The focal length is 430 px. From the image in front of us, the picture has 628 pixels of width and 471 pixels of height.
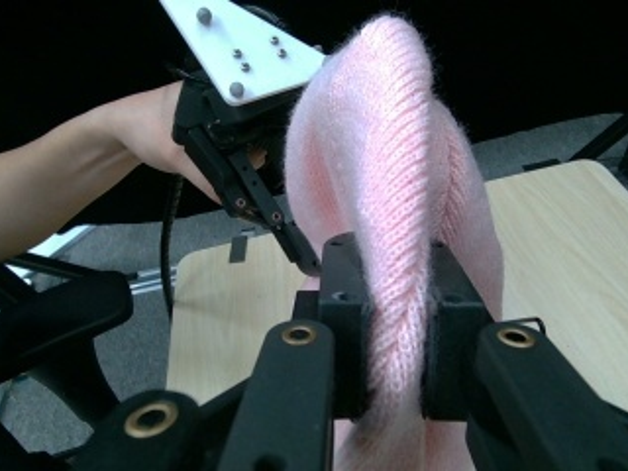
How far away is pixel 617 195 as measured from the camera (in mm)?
514

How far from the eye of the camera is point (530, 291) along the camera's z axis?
1.488 feet

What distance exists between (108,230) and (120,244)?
10.4 centimetres

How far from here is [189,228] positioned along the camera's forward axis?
152.3 cm

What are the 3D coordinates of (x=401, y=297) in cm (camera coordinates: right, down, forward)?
(1.6, 1.1, 7.7)

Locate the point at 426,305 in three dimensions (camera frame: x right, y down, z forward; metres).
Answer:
(0.021, 0.013, 0.077)

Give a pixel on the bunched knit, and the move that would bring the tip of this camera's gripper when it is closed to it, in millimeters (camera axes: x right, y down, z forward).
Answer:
[395, 334], offset (-1, 9, -36)

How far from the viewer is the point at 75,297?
20.38 inches

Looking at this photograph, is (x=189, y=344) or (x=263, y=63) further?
(x=189, y=344)

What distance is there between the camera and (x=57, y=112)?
107.5cm

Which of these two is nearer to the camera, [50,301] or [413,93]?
[413,93]

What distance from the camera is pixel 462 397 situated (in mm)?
74

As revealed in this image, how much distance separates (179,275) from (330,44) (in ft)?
2.397

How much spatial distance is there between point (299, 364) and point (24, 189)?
396mm

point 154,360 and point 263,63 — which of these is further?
point 154,360

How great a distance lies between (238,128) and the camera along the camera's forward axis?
0.245m

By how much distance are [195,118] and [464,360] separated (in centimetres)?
21.1

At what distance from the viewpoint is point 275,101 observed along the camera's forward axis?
0.230 meters
